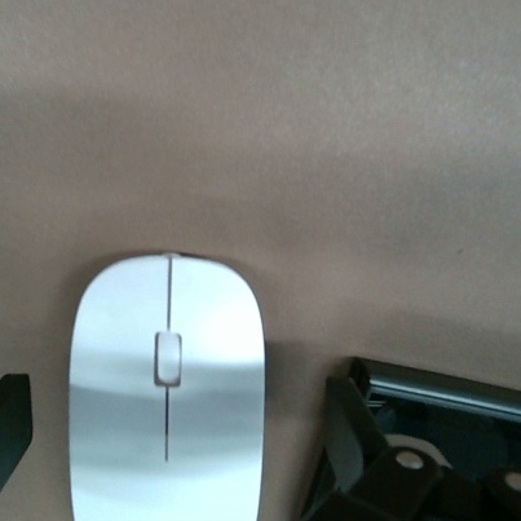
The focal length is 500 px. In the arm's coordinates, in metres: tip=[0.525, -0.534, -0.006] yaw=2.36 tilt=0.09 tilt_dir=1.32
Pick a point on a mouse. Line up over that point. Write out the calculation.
Mouse: pixel (167, 370)
Spot straight below the gripper: (178, 406)
Error right in the picture ≈ -0.002 m
Error up in the picture ≈ 0.023 m
Picture right, in the arm's axes = (cos(yaw), sin(yaw)) = (cos(2.36), sin(2.36)) = (-0.710, 0.704)
Picture up, in the arm's axes = (-sin(yaw), cos(yaw)) = (-0.704, -0.710)
Move = error right × picture right + error up × picture up = -0.002 × (-0.710, 0.704) + 0.023 × (-0.704, -0.710) = (-0.015, -0.018) m
Target = tip + move = (0.525, -0.534) + (-0.015, -0.018) = (0.510, -0.552) m
Length of the move = √((-0.015)² + (-0.018)²) = 0.023 m
Lined up before the move (within 0.02 m)? 0.023 ≥ 0.02, so no
